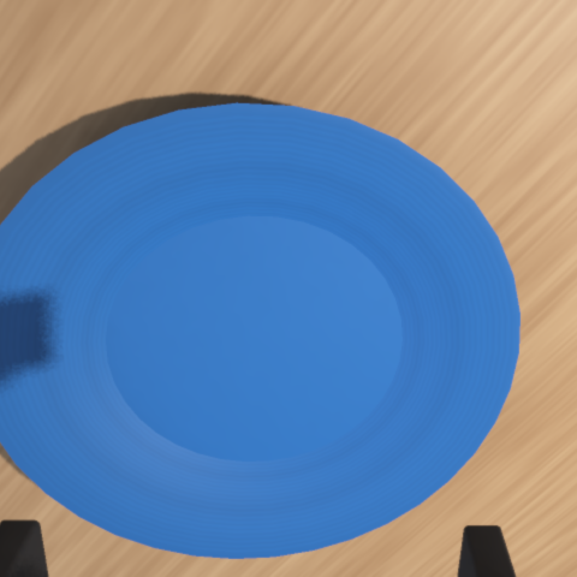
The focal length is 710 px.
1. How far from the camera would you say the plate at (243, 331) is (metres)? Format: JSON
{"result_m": 0.257}
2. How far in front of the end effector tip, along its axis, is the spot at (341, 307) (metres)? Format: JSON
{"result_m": 0.135}
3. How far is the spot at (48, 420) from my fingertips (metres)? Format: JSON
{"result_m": 0.155}
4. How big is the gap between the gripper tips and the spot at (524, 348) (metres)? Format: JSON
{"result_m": 0.178}
